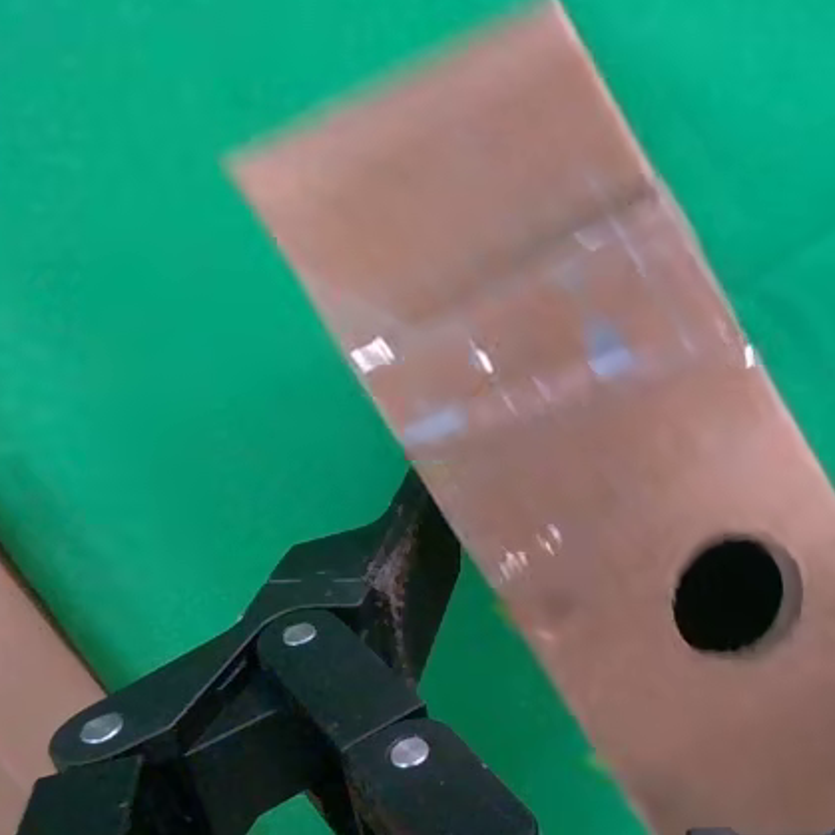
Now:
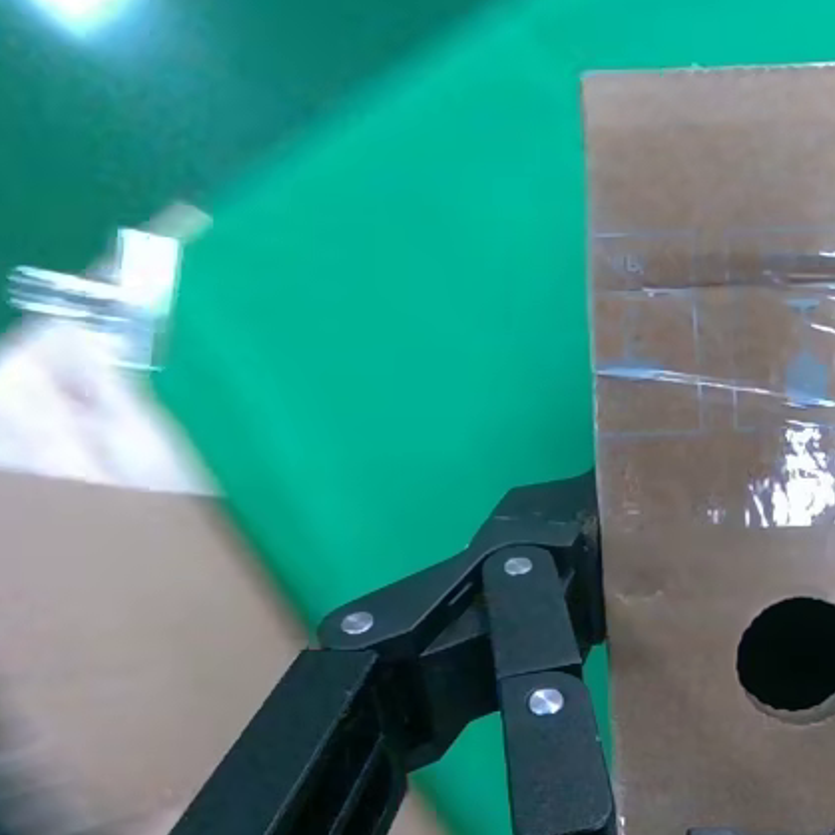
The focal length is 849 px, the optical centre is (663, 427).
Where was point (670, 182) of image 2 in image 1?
moved
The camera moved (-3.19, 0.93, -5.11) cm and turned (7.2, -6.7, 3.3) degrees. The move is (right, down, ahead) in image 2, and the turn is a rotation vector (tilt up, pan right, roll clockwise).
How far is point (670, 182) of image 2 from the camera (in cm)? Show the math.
Match in image 1: it moved, so can't triangulate
Depth ~ 13.0 cm
